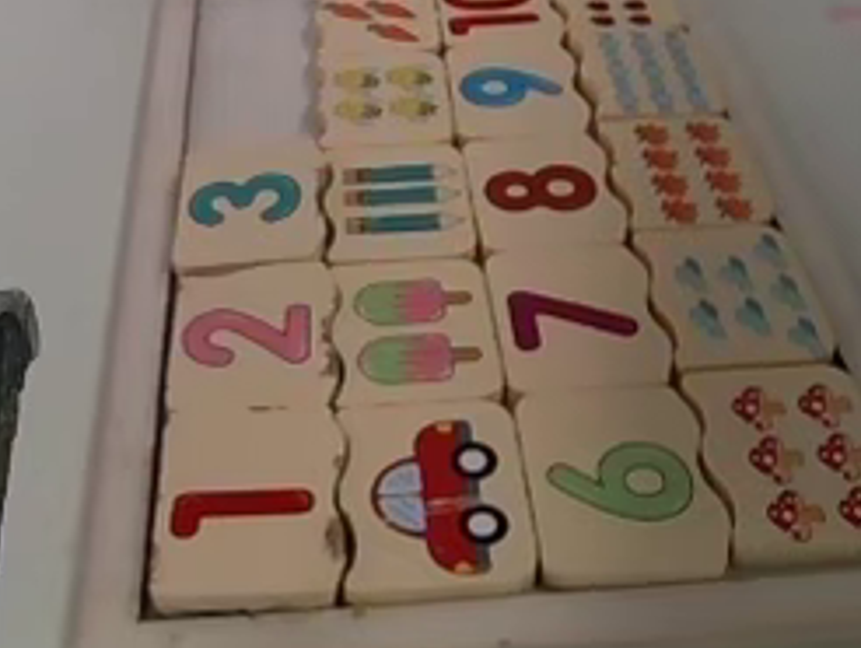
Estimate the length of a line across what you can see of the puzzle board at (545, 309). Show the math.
True size ≈ 13.2 cm
Opposite edges: (113, 343), (856, 286)
Apparent size = √((856 − 113)² + (343 − 286)²) = 745 px
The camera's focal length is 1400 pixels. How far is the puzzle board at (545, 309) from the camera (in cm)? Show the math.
Depth = focal length × true size ÷ apparent size = 1400 × 13.2 ÷ 745 = 24.8 cm
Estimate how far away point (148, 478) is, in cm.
21.7
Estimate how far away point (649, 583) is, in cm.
19.9
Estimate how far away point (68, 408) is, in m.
0.233
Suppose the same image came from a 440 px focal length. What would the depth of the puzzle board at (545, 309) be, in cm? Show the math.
Depth = focal length × true size ÷ apparent size = 440 × 13.2 ÷ 745 = 7.8 cm
